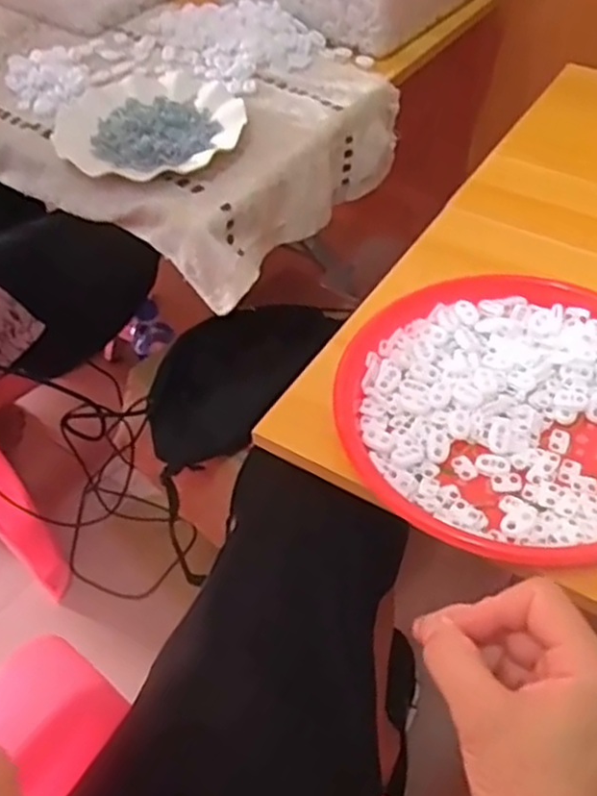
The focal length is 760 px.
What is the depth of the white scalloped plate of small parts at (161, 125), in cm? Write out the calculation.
Edges: (52, 145), (246, 108)
Actual size: about 19.6 cm
Size in the image = sqrt((246 - 52)^2 + (145 - 108)^2) = 197 px
Distance = focal length * actual size / size in the image = 760 * 19.6 / 197 = 75.6 cm
